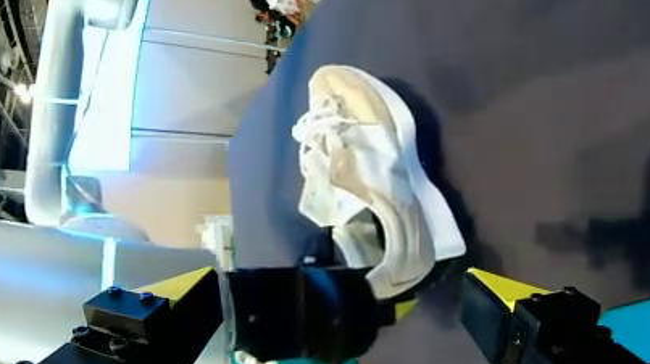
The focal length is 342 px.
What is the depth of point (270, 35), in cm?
286.6
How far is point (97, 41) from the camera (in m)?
1.517
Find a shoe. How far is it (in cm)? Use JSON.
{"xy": [370, 177], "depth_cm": 31.7}
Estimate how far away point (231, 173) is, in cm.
117.0
